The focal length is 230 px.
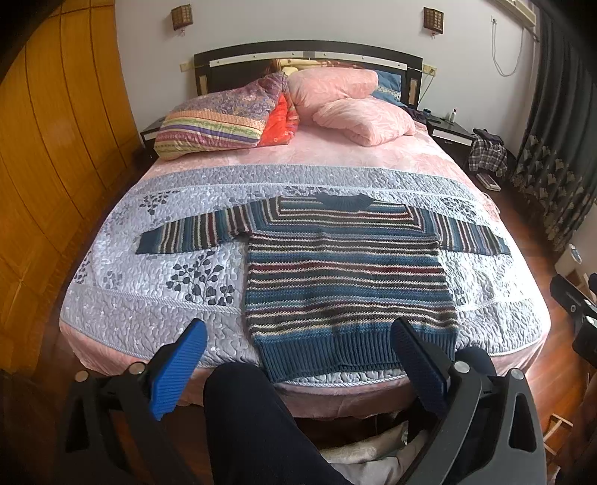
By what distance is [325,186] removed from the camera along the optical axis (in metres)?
0.785

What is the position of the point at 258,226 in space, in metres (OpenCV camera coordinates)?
(-0.109, -0.075, 0.626)

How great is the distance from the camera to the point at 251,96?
2.920 ft

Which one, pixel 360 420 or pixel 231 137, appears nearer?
pixel 360 420

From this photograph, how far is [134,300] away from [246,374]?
1.224 feet

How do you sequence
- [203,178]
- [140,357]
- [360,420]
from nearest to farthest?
[140,357]
[360,420]
[203,178]

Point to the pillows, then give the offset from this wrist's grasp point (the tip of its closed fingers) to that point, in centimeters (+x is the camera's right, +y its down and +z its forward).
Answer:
(351,105), offset (27.5, -79.8, 84.5)

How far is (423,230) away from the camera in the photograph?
62.0 cm

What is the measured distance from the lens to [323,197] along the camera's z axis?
0.733 m

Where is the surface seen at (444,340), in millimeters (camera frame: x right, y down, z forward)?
(314, 187, 392)

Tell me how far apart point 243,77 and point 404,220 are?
177.4 cm

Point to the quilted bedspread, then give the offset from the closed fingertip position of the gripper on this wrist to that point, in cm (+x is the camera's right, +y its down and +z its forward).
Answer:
[149, 299], offset (-38.1, 8.3, 35.9)

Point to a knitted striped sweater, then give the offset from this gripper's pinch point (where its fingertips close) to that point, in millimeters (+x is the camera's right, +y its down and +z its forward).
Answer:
(347,276), offset (117, 21, 400)

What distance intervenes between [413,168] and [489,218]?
0.412 meters

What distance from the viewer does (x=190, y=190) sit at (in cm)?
78.6

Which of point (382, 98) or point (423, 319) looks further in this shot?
point (382, 98)

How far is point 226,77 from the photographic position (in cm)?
144.5

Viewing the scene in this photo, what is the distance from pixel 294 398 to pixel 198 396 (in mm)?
230

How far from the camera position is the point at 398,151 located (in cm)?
100.7

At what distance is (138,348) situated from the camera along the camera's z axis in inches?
15.68
